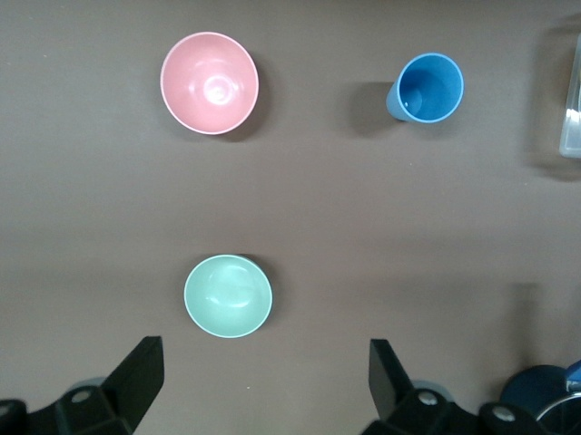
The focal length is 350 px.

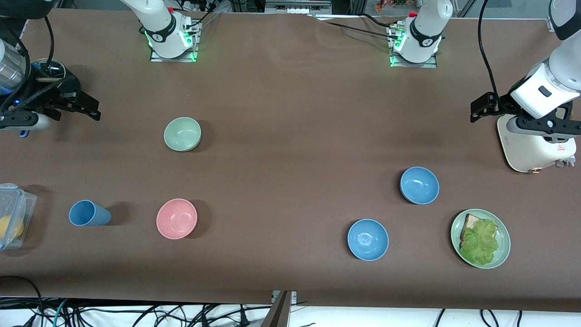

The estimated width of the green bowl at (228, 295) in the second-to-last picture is 5.4 in.
